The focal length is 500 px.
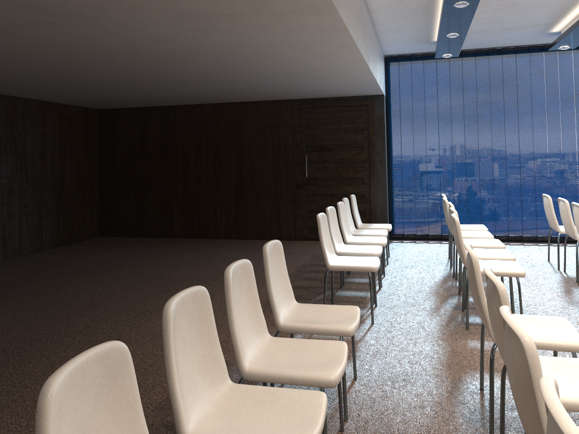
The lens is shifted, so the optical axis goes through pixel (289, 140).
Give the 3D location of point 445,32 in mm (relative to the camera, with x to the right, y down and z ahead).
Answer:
(1918, -1326, 6080)

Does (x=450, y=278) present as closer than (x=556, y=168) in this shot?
Yes

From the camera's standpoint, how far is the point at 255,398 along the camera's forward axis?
1945mm

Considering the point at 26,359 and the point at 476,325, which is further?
the point at 476,325

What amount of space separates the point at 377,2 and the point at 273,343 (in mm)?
4162

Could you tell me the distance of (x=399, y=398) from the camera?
2.88 m

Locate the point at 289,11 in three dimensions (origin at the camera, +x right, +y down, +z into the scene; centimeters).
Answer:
(0, -93, 354)

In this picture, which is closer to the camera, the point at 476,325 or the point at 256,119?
the point at 476,325

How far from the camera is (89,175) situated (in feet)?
30.4

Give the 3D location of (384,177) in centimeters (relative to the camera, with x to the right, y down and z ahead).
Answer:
(157, 62, 823)

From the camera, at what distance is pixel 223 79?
6469 millimetres

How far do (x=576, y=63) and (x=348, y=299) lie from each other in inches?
219

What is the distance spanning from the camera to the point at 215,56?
5.01m

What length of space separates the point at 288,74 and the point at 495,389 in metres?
4.12

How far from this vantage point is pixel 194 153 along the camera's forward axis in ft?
29.8

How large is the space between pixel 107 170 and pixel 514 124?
24.1 feet

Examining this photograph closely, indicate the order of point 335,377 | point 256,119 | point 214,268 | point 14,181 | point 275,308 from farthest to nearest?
point 256,119 → point 14,181 → point 214,268 → point 275,308 → point 335,377

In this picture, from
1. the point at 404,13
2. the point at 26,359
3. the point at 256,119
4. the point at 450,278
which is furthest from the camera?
the point at 256,119

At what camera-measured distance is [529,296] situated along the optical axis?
490 centimetres

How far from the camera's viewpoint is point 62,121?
8611mm

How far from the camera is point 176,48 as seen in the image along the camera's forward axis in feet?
15.2

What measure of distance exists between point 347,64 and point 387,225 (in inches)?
98.5

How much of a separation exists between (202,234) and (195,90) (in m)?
2.97
